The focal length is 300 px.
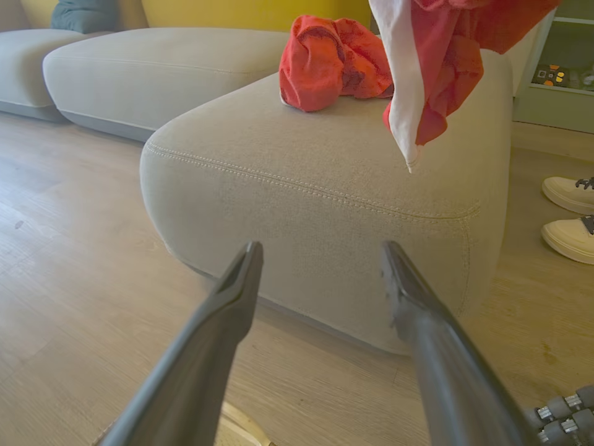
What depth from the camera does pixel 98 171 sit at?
1145 millimetres

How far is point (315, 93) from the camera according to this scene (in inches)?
16.91

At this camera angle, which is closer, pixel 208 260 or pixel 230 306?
pixel 230 306

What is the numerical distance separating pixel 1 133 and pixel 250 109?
1661 millimetres

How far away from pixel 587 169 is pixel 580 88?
446 mm

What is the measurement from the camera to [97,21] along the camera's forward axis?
1.503m

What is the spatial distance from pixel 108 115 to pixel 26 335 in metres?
0.853

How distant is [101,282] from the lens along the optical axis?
74.2 centimetres

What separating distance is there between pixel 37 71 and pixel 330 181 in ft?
5.287

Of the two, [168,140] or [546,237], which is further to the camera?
[546,237]

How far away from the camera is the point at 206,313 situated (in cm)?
7.7

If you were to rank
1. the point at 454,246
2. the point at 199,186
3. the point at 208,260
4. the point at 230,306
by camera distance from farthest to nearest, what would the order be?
the point at 208,260 → the point at 199,186 → the point at 454,246 → the point at 230,306

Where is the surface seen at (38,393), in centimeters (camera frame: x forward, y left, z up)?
(55.2, 44.4, -29.3)

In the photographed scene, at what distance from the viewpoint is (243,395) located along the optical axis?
0.519 m

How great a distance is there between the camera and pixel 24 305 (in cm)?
70.4

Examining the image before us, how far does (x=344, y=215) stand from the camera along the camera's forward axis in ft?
1.141

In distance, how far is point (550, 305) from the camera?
1.929 ft

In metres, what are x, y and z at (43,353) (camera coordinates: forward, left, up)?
(0.613, 0.481, -0.247)

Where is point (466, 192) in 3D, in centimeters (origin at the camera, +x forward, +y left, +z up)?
(32.6, -19.2, 3.4)

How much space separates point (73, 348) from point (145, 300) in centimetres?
14.4

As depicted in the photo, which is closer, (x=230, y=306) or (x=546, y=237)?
(x=230, y=306)

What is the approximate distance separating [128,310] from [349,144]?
1.913ft

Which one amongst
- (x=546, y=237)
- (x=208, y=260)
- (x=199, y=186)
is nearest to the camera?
(x=199, y=186)
